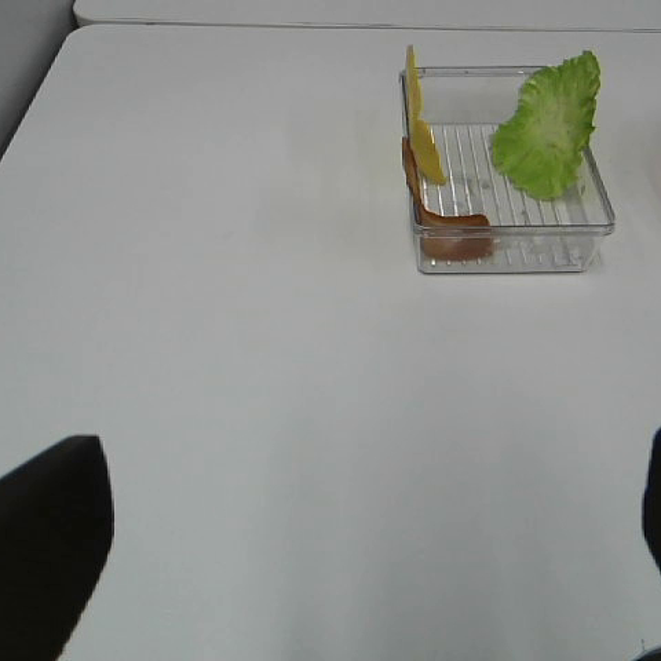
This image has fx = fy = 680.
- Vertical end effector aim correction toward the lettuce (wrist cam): Up.
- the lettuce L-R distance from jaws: 0.132 meters to the right.
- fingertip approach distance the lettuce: 0.421 meters.
